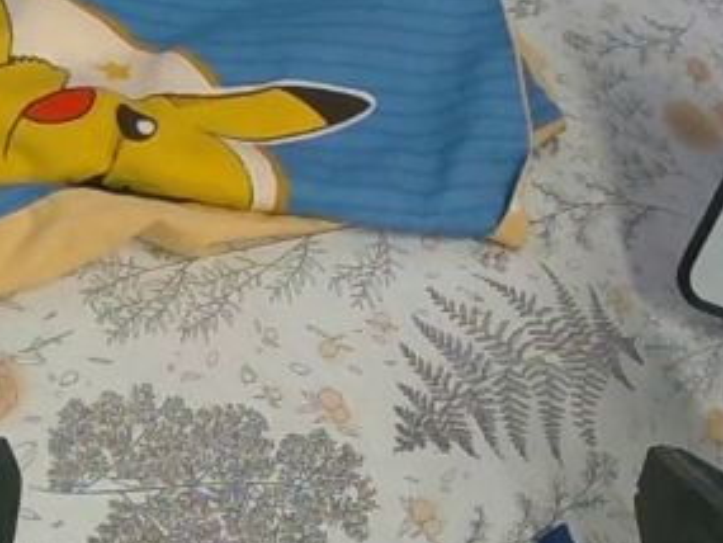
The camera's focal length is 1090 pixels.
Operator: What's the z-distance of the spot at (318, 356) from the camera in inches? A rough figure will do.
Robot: about 18 inches
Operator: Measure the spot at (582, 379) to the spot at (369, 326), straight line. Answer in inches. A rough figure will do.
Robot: about 4 inches
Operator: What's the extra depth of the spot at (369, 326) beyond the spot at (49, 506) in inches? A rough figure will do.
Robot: about 4 inches
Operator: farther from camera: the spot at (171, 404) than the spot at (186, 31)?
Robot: no
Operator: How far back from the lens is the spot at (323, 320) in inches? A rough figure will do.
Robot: about 19 inches
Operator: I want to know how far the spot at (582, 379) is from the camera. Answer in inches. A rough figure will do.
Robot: about 21 inches
